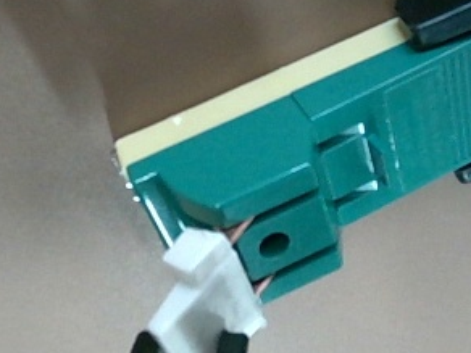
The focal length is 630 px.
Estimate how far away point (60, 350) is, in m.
0.227
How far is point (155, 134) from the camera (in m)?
0.184
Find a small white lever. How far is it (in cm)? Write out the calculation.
Pixel: (200, 307)
Opposite edges: (150, 331), (242, 265)
Apparent span = sqrt((242 - 150)^2 + (331 - 265)^2) = 113 px
Physical span: about 2.7 cm
Depth = focal length * physical span / apparent span = 630 * 2.7 / 113 = 15.1 cm
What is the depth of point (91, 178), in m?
0.194
